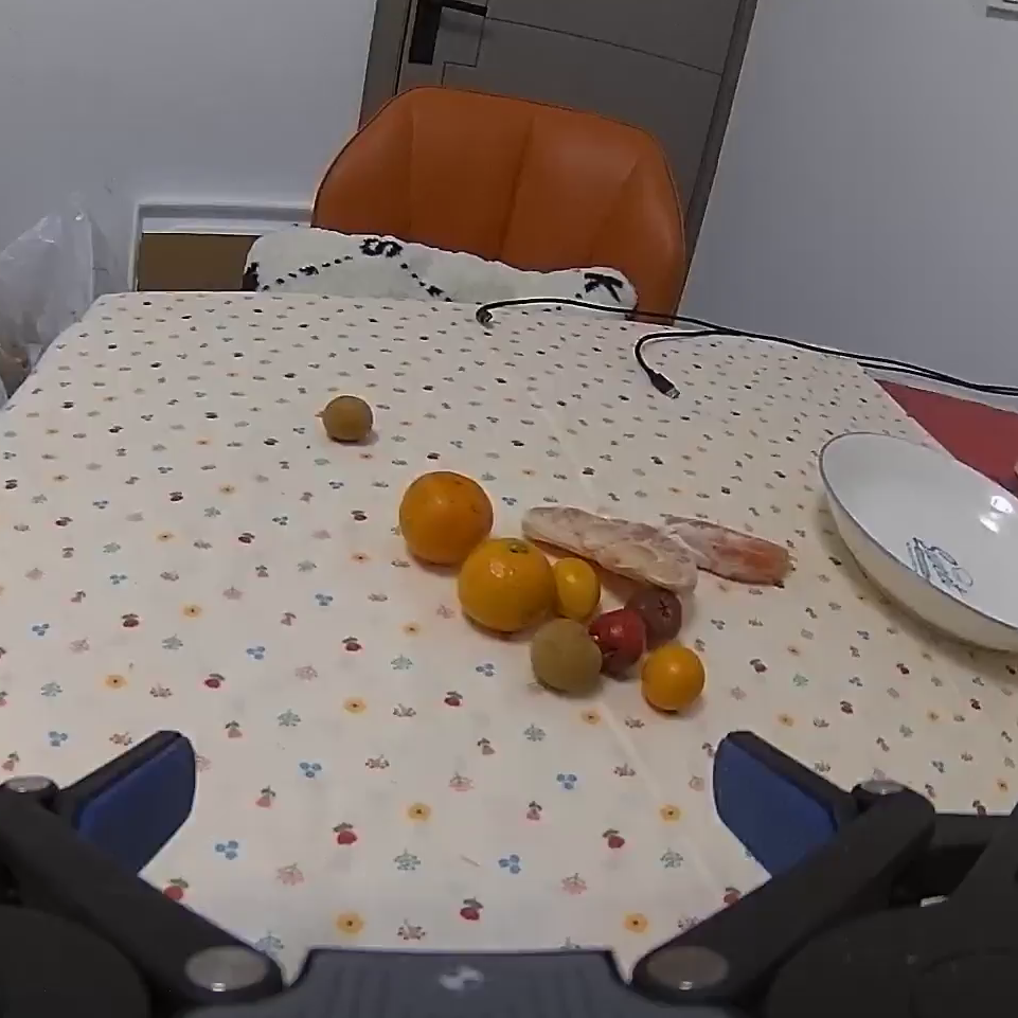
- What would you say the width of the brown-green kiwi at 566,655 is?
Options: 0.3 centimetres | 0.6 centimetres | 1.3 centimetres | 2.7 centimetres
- 2.7 centimetres
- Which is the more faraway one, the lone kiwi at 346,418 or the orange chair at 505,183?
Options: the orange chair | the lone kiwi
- the orange chair
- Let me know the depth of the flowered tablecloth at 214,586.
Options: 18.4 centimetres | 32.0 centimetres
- 32.0 centimetres
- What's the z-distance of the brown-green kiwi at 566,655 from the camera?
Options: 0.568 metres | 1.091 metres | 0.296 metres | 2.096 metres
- 0.296 metres
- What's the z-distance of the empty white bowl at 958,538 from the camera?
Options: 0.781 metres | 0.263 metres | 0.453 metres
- 0.453 metres
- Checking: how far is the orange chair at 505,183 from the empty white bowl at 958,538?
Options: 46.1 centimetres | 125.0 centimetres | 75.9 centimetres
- 75.9 centimetres
